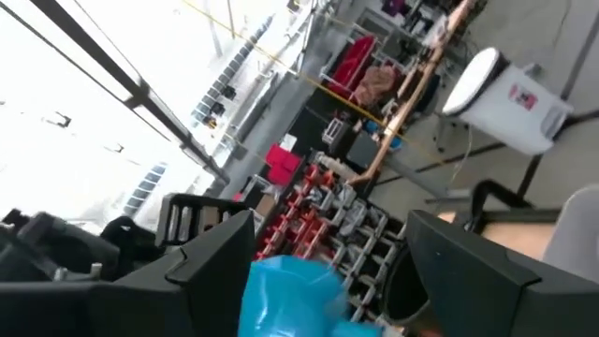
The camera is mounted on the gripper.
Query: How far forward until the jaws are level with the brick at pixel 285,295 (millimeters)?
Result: 9 millimeters
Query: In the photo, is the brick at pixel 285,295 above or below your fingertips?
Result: below
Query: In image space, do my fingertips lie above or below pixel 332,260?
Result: above
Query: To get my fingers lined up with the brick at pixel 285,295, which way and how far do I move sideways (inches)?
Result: left: 0.7 inches
